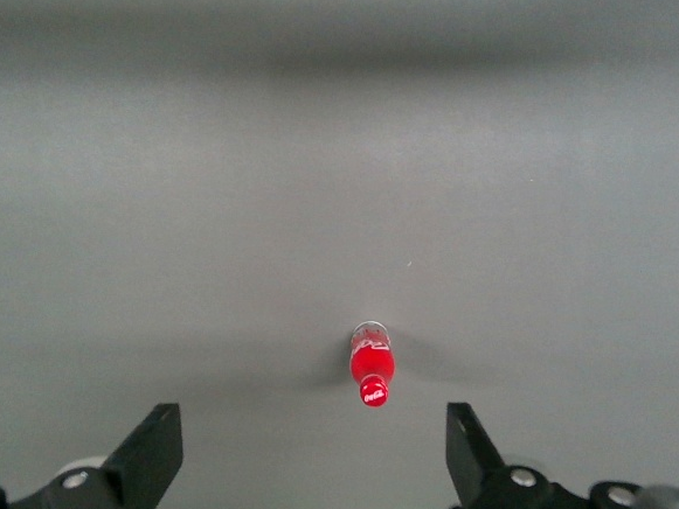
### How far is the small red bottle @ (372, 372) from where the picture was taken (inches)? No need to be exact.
20

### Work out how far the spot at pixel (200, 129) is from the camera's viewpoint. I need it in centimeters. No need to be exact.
61

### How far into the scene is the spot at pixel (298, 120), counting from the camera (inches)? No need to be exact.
24

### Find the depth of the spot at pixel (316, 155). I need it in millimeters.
607

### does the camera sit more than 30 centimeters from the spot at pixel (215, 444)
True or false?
true

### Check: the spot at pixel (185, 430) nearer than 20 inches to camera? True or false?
false

